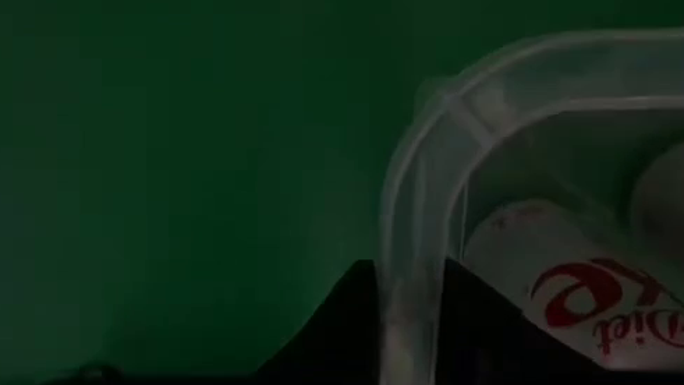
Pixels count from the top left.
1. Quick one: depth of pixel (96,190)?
0.239 m.
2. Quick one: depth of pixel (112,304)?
0.264 m.
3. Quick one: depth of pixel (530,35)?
0.212 m.
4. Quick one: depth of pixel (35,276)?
0.257 m.
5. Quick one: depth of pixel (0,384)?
0.283 m.
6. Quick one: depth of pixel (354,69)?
0.217 m.
